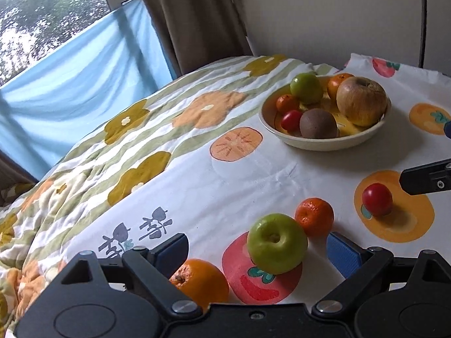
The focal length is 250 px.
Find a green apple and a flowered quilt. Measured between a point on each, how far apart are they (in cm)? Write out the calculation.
Green apple: at (276, 241), depth ≈ 19.7 cm
Flowered quilt: at (129, 150), depth ≈ 84.0 cm
Gap in the image plane ≈ 53.0 cm
Depth gap = 84.0 - 19.7 = 64.3 cm
Straight-line distance = √(gap in the image plane² + depth gap²) = √(53.0² + 64.3²) = 83.3 cm
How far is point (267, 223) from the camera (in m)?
0.201
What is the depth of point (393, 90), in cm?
38.4
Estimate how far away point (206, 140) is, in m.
0.735
